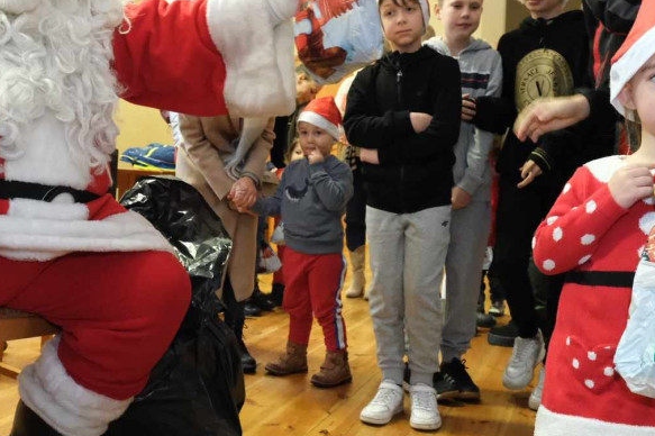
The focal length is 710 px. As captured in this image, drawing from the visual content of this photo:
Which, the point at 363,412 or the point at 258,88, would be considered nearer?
the point at 258,88

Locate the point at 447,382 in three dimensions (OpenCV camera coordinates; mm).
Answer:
(373, 517, 2319)

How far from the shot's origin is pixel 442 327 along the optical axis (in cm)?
227

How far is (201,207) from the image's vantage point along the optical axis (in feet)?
6.20

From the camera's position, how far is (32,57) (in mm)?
1264

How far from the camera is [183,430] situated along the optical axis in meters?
1.60

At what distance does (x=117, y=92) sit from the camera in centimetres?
143

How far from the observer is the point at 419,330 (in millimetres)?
2147

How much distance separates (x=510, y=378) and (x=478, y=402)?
133 mm

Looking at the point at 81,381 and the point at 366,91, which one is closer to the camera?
the point at 81,381

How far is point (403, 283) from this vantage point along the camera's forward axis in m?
2.16

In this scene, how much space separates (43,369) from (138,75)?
2.11 ft

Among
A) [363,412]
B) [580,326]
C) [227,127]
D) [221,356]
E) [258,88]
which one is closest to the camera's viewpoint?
[580,326]

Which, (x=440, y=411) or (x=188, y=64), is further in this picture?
(x=440, y=411)

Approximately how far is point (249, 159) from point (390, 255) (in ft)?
2.09

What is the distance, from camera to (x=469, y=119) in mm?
2339

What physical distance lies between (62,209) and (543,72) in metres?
1.58

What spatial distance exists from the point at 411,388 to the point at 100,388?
43.8 inches

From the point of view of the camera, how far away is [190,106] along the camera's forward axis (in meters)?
1.55

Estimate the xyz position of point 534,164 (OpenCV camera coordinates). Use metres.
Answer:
(0.58, -0.15, 2.06)

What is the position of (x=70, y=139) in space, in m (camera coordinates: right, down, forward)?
(-0.48, -0.15, 1.29)

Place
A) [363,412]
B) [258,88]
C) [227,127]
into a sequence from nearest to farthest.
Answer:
[258,88]
[363,412]
[227,127]

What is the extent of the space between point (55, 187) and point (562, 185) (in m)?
1.48
